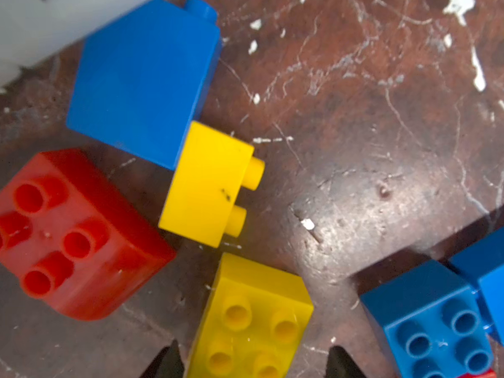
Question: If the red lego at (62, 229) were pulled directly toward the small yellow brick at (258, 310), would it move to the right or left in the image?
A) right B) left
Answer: A

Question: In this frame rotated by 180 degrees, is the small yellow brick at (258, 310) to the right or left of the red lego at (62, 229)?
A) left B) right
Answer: A

